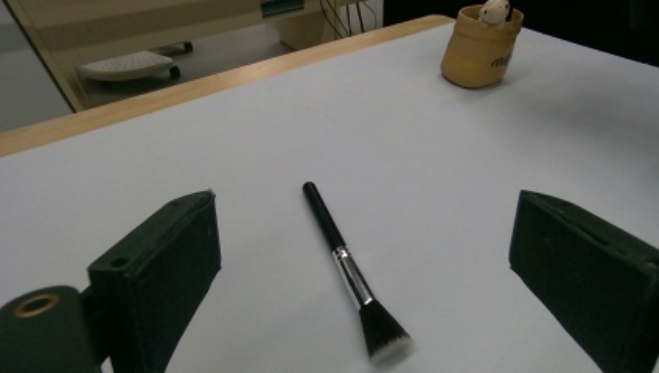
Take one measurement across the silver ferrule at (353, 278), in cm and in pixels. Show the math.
Physical size ≈ 4.4 cm
Endpoints: (338, 247), (366, 304)
Apparent size = √((366 − 338)² + (304 − 247)²) = 64 px
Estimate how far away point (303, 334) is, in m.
0.20
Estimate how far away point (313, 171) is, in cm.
31.0
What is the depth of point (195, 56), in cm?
197.7
